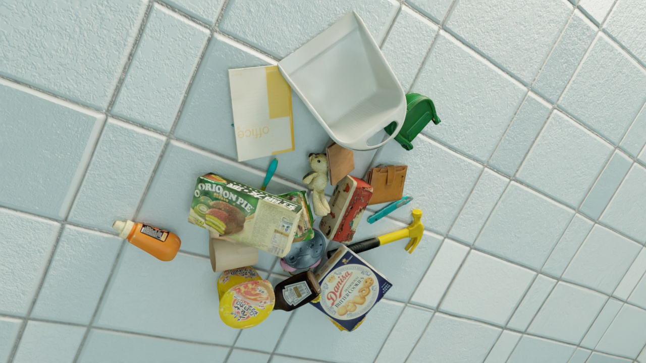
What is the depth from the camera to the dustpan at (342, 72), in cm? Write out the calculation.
Opposite edges: (314, 37), (388, 141)
Real size parallel to the image plane ≈ 29.0 cm
Apparent size = √((388 − 314)² + (141 − 37)²) = 128 px
Focal length ≈ 460 px
Depth = focal length × real size / apparent size = 460 × 29.0 / 128 = 104.2 cm
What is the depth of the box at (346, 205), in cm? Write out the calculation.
Opposite edges: (358, 178), (330, 240)
Real size parallel to the image plane ≈ 17.7 cm
Apparent size = √((358 − 330)² + (240 − 178)²) = 68 px
Depth = focal length × real size / apparent size = 460 × 17.7 / 68 = 119.7 cm
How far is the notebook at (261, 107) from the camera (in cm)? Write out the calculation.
Opposite edges: (257, 66), (266, 156)
Real size parallel to the image plane ≈ 20.5 cm
Apparent size = √((266 − 257)² + (156 − 66)²) = 90 px
Depth = focal length × real size / apparent size = 460 × 20.5 / 90 = 104.8 cm
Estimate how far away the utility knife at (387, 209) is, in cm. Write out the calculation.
Opposite edges: (367, 221), (411, 196)
Real size parallel to the image plane ≈ 14.2 cm
Apparent size = √((411 − 367)² + (221 − 196)²) = 51 px
Depth = focal length × real size / apparent size = 460 × 14.2 / 51 = 128.1 cm
